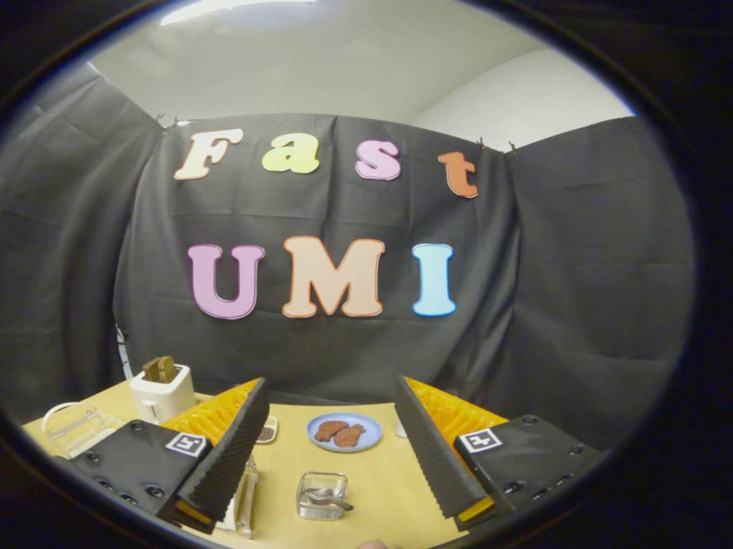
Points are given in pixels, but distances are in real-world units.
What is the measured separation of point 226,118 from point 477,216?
132.1 cm

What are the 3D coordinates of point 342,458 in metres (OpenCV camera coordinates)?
(-0.039, 0.503, 0.438)

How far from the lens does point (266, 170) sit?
875mm

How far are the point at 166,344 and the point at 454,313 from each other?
3.754 ft

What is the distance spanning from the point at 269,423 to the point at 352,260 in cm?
67.7

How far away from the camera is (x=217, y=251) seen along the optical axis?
804 millimetres

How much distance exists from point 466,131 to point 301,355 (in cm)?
183.1

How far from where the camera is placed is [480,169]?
1.04 m

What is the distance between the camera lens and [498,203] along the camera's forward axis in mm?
998

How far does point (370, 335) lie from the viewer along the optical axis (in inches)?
34.35

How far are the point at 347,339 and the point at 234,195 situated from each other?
2.525ft

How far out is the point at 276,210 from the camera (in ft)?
2.84

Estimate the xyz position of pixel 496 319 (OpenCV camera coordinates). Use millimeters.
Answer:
(549, 204, 929)

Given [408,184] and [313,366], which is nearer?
[313,366]

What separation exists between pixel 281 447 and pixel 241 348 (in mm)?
459

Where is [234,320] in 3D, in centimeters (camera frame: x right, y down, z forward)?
(-47.3, 18.9, 79.5)

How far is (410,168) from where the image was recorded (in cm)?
98.3

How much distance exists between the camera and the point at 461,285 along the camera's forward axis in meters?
0.94

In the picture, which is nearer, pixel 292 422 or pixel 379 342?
pixel 292 422

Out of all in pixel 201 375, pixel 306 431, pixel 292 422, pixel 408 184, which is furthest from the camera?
pixel 408 184

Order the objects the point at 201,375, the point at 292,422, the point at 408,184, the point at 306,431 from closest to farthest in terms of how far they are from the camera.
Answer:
the point at 306,431 < the point at 292,422 < the point at 201,375 < the point at 408,184

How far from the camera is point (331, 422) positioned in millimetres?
587
